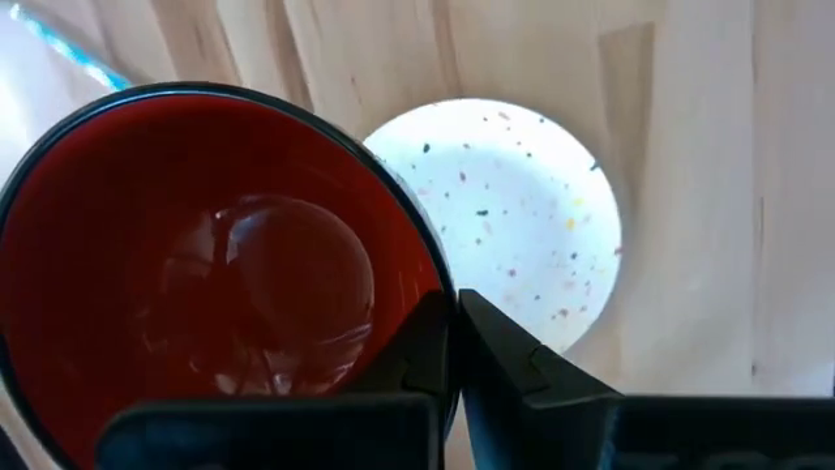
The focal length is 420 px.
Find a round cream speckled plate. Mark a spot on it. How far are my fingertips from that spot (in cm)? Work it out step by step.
Where the fingertips would meet: pixel (459, 312), depth ≈ 11.0 cm
Round cream speckled plate: pixel (505, 180), depth ≈ 28.2 cm
Forward = object depth − fingertip depth = 28.2 − 11.0 = 17.2 cm
Right of the fingertips ≈ 4.7 cm
Down from the fingertips ≈ -5.8 cm
Total distance = √(forward² + right² + down²) = √(17.2² + 4.7² + (-5.8)²) = 18.8 cm
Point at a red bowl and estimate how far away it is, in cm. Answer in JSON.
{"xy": [222, 261], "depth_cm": 13.9}
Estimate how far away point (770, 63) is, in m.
0.244
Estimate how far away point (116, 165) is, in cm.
11.3
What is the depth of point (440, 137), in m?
0.278
